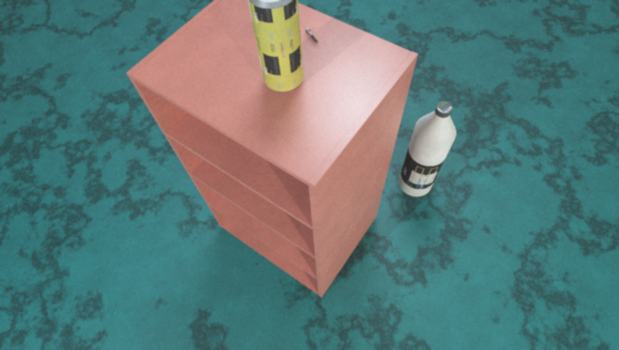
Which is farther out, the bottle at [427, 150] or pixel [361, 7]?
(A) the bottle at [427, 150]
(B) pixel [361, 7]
B
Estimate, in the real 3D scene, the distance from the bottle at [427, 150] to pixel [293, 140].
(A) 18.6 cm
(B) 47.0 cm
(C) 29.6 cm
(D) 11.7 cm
B
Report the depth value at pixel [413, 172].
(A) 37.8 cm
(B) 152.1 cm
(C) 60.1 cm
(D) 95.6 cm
D
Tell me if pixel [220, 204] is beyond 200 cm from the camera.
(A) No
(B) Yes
A
